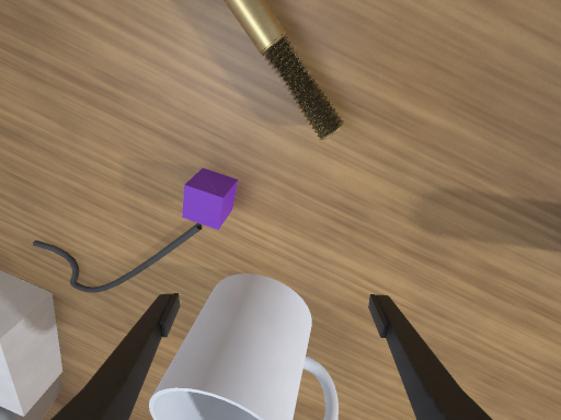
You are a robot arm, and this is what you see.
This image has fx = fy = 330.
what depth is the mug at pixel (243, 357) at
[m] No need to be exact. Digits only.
0.20
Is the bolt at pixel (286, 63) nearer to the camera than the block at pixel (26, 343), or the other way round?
bolt
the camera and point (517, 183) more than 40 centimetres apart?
no
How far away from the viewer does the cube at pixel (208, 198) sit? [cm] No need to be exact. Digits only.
20
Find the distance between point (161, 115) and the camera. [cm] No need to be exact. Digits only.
21
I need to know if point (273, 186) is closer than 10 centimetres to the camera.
no
